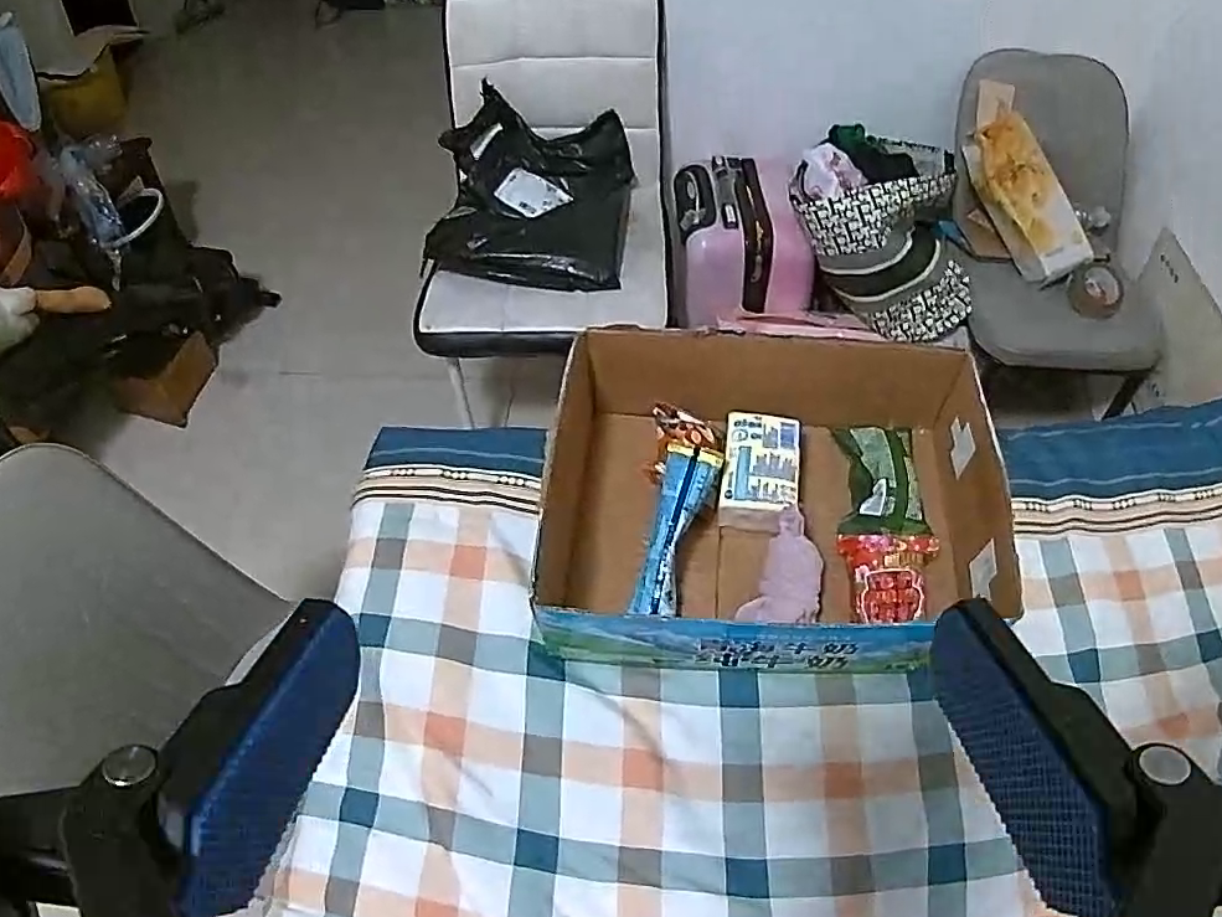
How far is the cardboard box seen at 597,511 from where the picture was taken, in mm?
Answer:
622 mm
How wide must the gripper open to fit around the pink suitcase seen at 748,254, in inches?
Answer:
8.0 in
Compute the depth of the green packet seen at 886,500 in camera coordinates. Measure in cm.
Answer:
56.8 cm
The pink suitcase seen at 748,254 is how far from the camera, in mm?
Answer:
1247 mm
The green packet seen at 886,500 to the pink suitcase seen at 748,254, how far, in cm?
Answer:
74.4 cm
